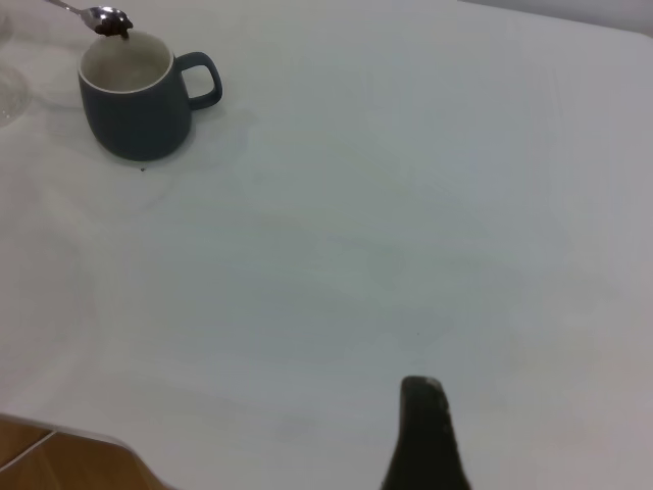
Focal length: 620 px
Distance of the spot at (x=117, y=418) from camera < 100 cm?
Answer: yes
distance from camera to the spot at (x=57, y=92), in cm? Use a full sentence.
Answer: From where the picture was taken, the spot at (x=57, y=92) is about 63.3 cm away.
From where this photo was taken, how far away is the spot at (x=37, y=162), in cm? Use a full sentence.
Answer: The depth of the spot at (x=37, y=162) is 58.6 cm.
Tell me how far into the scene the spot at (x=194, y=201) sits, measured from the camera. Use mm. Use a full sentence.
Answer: Looking through the camera, the spot at (x=194, y=201) is about 570 mm away.
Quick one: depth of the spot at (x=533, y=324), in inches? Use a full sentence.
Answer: Measured from the camera, the spot at (x=533, y=324) is 20.4 in away.
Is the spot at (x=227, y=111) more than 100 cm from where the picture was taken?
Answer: no
